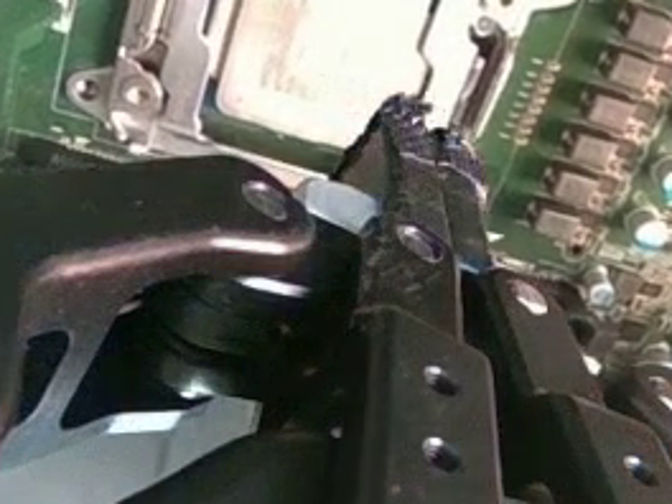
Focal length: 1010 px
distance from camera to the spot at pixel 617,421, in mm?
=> 100 mm.
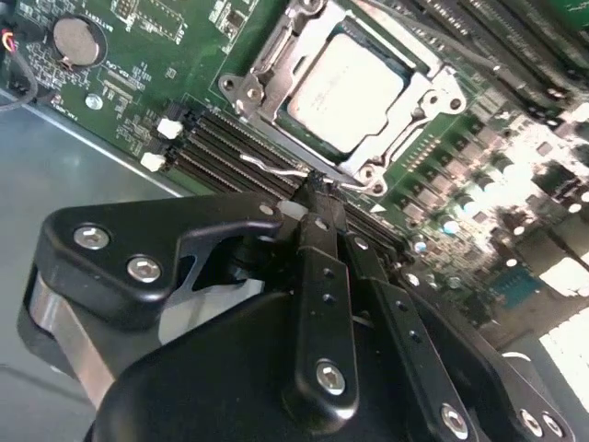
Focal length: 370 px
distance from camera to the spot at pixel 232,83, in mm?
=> 176 mm.
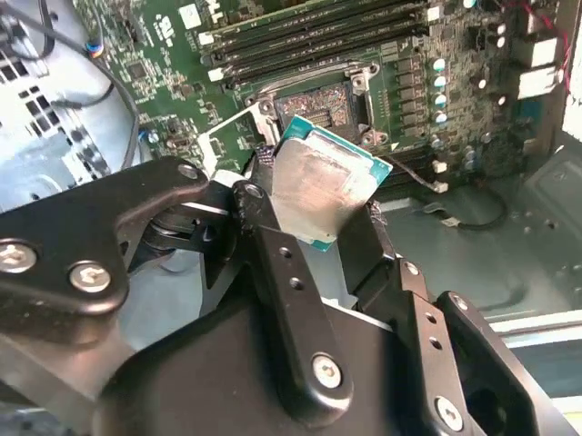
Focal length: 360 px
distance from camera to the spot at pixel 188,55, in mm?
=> 259 mm.
